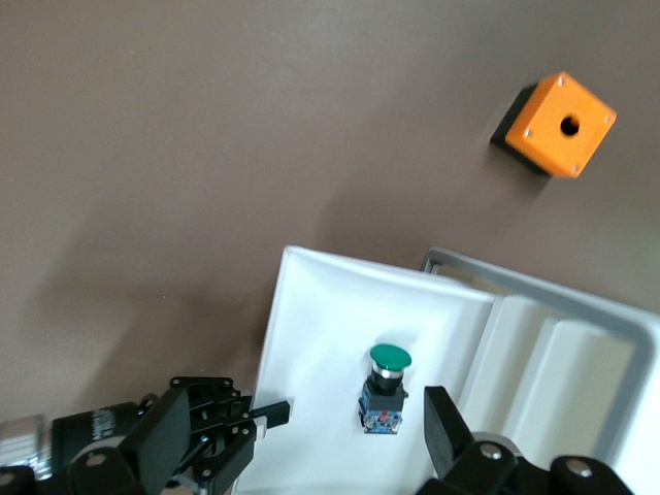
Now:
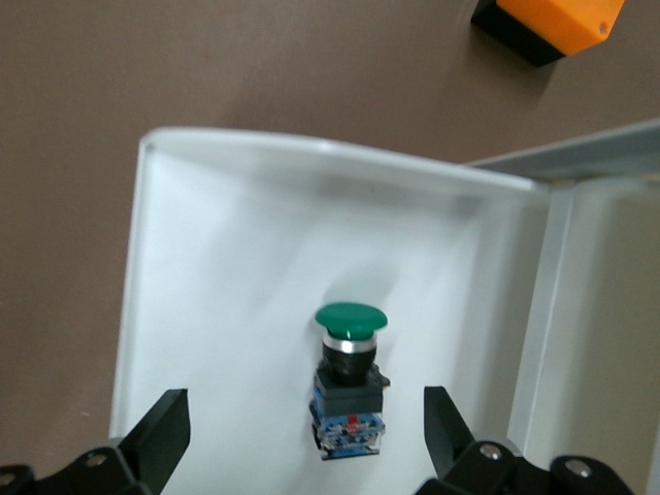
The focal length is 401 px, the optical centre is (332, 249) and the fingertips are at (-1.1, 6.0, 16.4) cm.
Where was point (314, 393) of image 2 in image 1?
[363, 394]
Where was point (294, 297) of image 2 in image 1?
[357, 339]
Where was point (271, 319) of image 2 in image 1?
[342, 349]
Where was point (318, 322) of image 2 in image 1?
[371, 356]
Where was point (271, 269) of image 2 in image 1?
[348, 325]
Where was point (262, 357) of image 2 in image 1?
[334, 370]
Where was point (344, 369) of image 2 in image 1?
[383, 385]
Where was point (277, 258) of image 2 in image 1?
[352, 319]
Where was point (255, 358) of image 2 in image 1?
[329, 369]
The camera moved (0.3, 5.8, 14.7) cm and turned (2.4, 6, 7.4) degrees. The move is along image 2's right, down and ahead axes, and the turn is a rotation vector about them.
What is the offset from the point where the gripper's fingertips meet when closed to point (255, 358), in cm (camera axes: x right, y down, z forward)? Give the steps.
In image 1: (329, 369)
Lens distortion: too large to triangulate
Depth by eye ≈ 23.7 cm
Right of the camera = (x - centre x) · depth / focal length = (255 - 332) · 23.7 / 401 = -4.6 cm
Down from the camera = (y - centre y) · depth / focal length = (358 - 249) · 23.7 / 401 = 6.4 cm
From the fingertips = (right, down, depth) - fingertips = (-4.6, 6.4, 23.7) - (-1.1, 6.0, 16.4) = (-3.5, 0.4, 7.3) cm
Is that point where the fingertips would close? no
